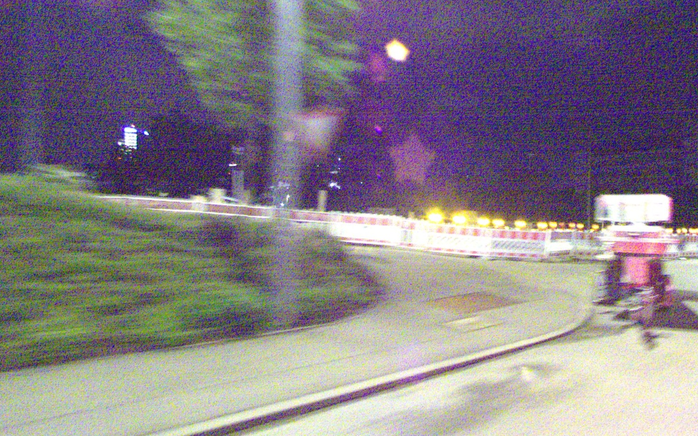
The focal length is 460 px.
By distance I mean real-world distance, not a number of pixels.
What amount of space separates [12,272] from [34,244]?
645 mm

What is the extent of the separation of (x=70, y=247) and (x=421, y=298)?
5.88m

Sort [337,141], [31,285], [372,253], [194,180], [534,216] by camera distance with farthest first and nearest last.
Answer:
[194,180] > [337,141] > [534,216] > [372,253] > [31,285]

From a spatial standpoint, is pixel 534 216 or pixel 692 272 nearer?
pixel 692 272

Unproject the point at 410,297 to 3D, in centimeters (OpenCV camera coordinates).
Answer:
(114, 142, 846)

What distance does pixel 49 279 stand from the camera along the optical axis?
676cm

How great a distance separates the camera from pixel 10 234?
7.43 metres

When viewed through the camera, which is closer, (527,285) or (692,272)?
(527,285)

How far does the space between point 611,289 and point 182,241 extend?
7.58 metres

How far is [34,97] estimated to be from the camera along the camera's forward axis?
39.0 feet

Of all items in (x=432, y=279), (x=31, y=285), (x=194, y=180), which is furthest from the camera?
(x=194, y=180)

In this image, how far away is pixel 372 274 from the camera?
9.61m

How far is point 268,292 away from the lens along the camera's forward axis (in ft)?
24.4

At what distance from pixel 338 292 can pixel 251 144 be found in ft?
12.4

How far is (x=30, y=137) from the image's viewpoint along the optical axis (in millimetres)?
11795

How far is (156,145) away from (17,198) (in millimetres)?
46611

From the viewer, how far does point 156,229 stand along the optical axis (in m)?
9.02

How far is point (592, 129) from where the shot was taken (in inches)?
1360

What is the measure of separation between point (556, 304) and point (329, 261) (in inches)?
180

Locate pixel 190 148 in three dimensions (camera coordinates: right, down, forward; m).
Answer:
(-17.84, -7.51, 53.41)

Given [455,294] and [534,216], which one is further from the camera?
[534,216]

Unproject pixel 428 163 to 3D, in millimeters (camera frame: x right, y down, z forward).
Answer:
(6041, -3966, 34613)

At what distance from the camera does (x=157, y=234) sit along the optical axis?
8.84 metres
